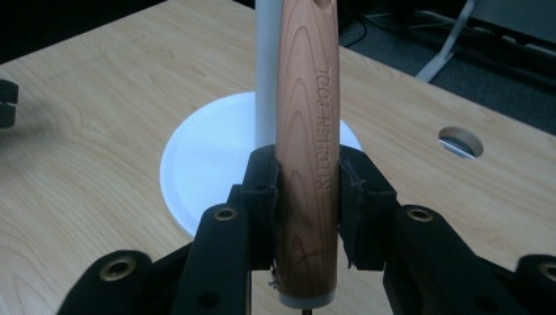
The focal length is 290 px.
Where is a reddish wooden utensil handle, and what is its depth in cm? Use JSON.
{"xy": [308, 150], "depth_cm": 9.0}
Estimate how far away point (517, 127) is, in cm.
34.8
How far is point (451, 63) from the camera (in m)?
1.523
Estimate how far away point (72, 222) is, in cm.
25.6
